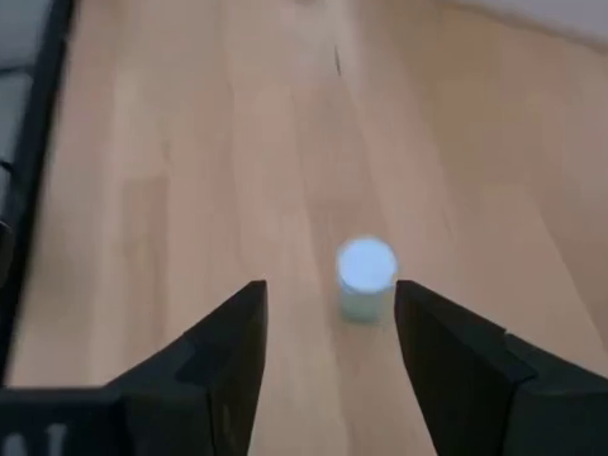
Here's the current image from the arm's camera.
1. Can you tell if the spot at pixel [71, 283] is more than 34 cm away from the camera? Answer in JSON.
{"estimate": false}
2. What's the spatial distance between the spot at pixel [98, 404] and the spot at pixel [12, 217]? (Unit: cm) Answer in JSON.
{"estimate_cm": 30.4}
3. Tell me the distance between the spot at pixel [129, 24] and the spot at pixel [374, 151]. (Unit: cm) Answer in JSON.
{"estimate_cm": 26.9}
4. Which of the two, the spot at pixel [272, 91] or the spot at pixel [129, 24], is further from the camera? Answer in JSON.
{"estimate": "spot at pixel [129, 24]"}
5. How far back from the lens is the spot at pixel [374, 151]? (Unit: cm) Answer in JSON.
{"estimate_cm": 28.8}
